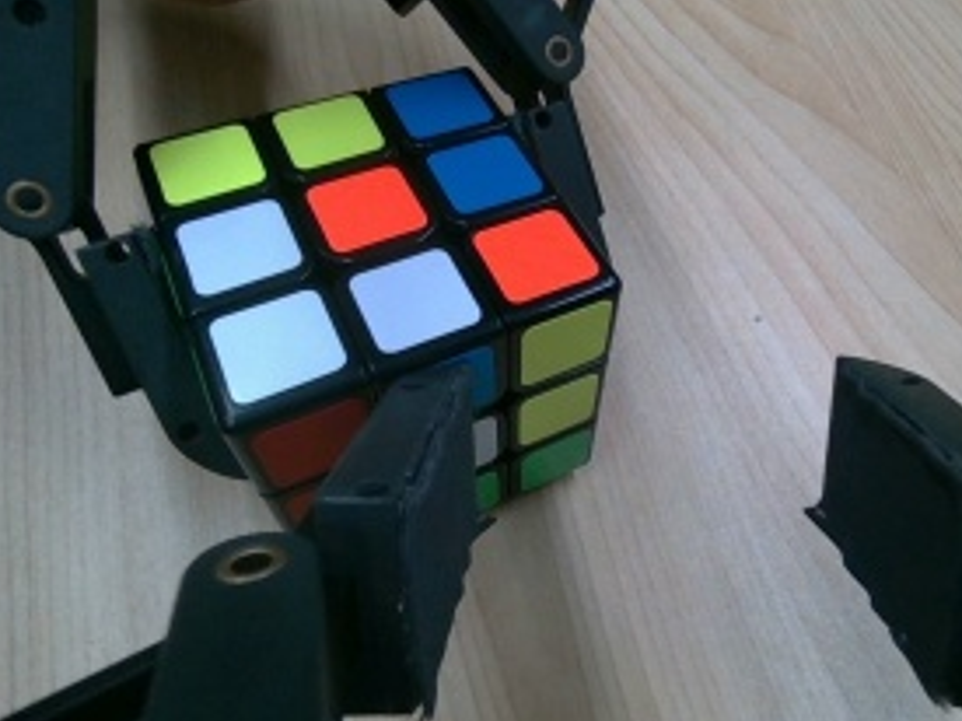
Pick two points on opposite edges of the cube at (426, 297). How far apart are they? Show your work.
Actual span: about 4.8 cm
Edges: (193, 358), (603, 252)
Span in pixels = sqrt((603 - 193)^2 + (358 - 252)^2) = 423 px
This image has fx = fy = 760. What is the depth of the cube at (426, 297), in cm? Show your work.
Distance from the camera = focal length * actual span / span in pixels = 760 * 4.8 / 423 = 8.6 cm
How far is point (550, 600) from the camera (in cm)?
14.3
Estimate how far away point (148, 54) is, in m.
0.201
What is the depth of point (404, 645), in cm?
6.8
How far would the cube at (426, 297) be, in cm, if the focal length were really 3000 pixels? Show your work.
Distance from the camera = focal length * actual span / span in pixels = 3000 * 4.8 / 423 = 34.0 cm
